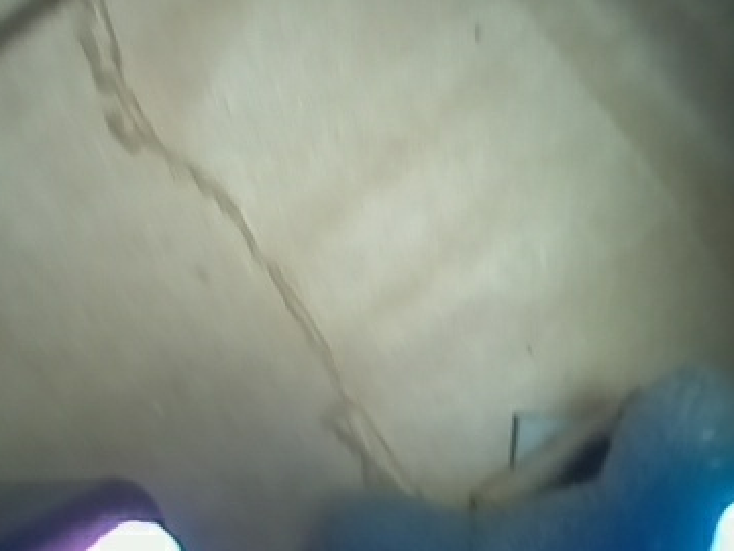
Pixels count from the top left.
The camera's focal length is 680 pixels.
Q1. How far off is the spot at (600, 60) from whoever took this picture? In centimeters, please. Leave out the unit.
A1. 12

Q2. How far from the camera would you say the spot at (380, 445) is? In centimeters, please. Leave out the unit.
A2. 11

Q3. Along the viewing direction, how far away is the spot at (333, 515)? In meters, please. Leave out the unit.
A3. 0.11

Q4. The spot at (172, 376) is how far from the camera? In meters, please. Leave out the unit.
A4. 0.11

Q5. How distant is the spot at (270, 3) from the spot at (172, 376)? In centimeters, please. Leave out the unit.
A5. 7

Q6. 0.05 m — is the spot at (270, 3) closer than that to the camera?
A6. No.

